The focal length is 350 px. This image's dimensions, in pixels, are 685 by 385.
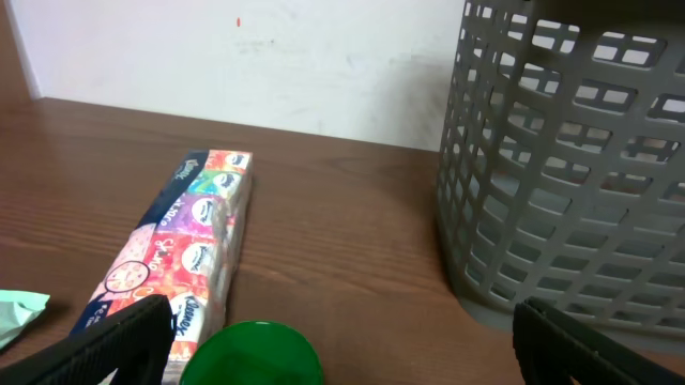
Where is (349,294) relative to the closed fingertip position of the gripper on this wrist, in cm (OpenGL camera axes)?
(0.5, -6.0, -22.4)

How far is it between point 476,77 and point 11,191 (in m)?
0.495

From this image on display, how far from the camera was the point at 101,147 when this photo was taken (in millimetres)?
491

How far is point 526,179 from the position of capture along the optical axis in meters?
0.217

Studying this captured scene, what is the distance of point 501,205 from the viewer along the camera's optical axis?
0.825ft

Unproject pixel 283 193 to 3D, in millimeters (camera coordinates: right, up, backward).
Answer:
(-80, 0, -448)

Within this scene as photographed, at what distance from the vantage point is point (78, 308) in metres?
0.272

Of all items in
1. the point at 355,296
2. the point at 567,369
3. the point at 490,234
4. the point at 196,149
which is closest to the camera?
the point at 567,369

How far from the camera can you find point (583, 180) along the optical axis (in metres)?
0.202

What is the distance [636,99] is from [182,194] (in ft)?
1.082

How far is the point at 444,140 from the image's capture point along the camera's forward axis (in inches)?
15.17

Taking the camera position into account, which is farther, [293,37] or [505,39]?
[293,37]

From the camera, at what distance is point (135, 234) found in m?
0.269

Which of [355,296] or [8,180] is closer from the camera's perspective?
[355,296]

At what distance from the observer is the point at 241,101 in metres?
0.595

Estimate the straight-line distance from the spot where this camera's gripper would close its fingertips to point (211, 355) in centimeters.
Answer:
10.6

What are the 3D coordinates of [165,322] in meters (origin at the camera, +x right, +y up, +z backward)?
(-0.049, -0.035, -0.093)

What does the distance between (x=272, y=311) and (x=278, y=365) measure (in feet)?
0.419

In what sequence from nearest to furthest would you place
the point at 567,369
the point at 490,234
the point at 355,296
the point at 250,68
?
the point at 567,369, the point at 490,234, the point at 355,296, the point at 250,68

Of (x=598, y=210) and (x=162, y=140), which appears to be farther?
(x=162, y=140)

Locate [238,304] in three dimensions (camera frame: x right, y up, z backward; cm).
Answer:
(-9.1, -9.5, -29.5)

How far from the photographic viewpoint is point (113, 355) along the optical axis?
0.238 feet

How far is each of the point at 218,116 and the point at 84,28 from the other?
0.240m

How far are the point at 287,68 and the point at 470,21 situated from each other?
0.329 metres

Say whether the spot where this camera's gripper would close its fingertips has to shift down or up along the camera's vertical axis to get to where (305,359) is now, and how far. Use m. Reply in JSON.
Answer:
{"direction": "down", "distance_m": 0.049}

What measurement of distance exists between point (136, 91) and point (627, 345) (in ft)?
2.441

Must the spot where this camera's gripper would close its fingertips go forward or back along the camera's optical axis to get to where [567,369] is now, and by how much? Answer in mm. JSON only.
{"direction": "back", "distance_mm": 22}
